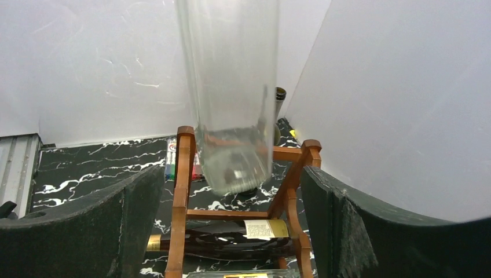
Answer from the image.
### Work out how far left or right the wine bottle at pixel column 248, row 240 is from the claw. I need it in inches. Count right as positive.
0.5

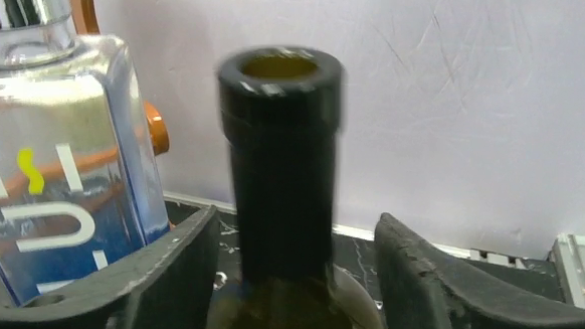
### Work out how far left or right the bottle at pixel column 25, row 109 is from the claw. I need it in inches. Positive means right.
-3.4

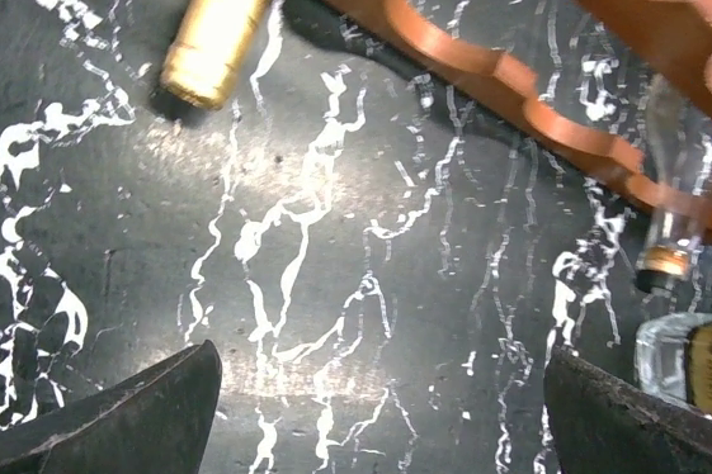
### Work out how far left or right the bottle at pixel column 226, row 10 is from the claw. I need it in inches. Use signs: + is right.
-2.5

